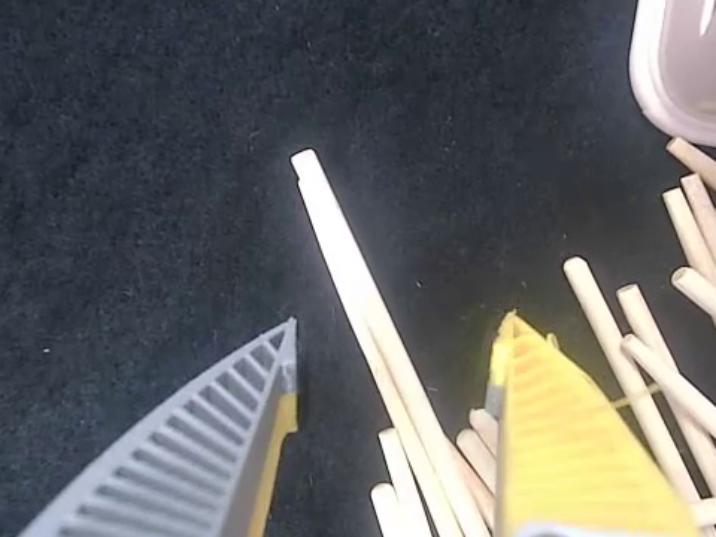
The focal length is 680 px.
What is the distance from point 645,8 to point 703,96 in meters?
0.030

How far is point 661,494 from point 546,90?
106 millimetres

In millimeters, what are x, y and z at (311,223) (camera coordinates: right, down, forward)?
(-12, -11, 167)

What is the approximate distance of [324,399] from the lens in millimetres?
168

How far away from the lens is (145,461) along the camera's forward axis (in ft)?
0.310

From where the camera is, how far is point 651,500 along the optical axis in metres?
0.093

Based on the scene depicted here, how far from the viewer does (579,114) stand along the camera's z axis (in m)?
0.168

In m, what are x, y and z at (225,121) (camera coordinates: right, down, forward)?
(-0.033, -0.036, 0.167)

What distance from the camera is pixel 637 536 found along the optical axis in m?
0.086

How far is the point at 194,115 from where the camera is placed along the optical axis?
16.7cm

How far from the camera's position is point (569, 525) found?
8.8 centimetres

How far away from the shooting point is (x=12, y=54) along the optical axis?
0.167 m

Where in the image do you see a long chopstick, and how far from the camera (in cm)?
[345,260], 16.3 cm

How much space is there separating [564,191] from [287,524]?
0.349 ft

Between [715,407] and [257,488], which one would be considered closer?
[257,488]

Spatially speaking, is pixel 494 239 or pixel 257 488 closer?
pixel 257 488

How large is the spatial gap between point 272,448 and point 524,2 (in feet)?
0.407

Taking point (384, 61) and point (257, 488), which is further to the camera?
point (384, 61)
